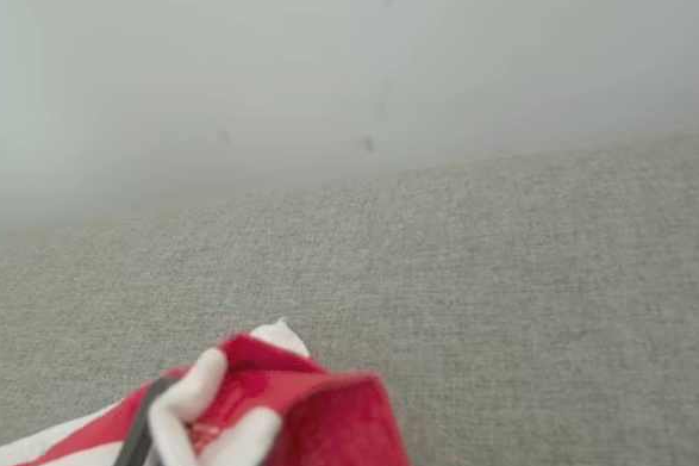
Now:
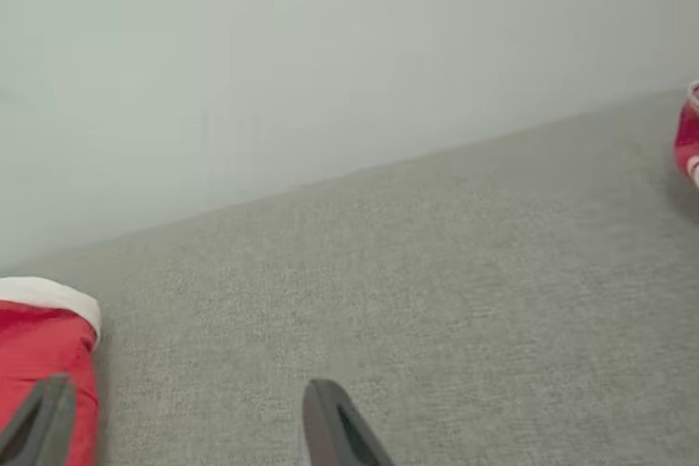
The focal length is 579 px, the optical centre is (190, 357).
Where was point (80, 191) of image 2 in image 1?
[222, 59]
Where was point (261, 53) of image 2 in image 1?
out of view
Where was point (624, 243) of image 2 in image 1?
out of view
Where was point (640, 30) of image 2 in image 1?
out of view
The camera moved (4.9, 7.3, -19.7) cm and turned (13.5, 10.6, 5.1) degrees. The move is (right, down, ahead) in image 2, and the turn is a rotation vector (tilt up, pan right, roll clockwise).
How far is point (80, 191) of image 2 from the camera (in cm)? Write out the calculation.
Match in image 1: (222, 59)
Lens distortion: small
Corrected for the turn = (222, 59) rotated by (-13.5, -10.6, -5.1) degrees = (97, 217)
Parallax in y = 217 − 191 = 26 px
Pixels from centre = 217 − 357 = -140 px
Depth = (focal length × move down − pixels from centre × move ahead) / parallax = (579 × 7.3 − (-140) × (-19.7)) / 26 = (4226.7 − 2758) / 26 = 1468.7 / 26 = 56.5 cm
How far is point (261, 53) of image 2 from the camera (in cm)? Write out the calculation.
Match in image 1: out of view, so can't triangulate
Depth by eye ≈ 46.8 cm
